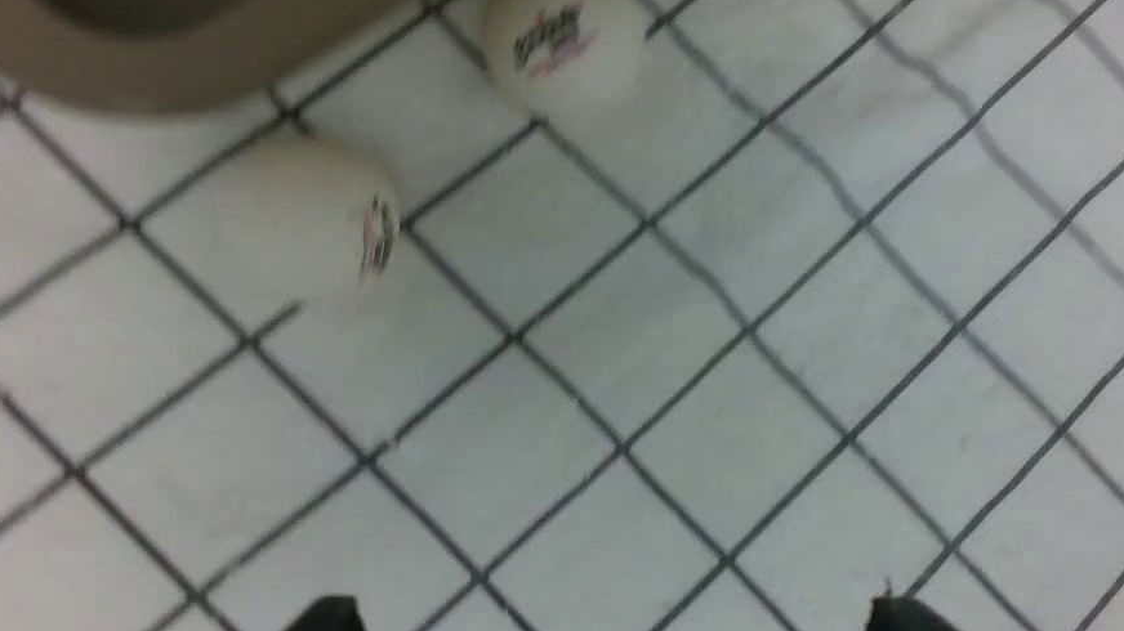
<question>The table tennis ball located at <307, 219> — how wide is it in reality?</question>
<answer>I'd say 46 millimeters.</answer>
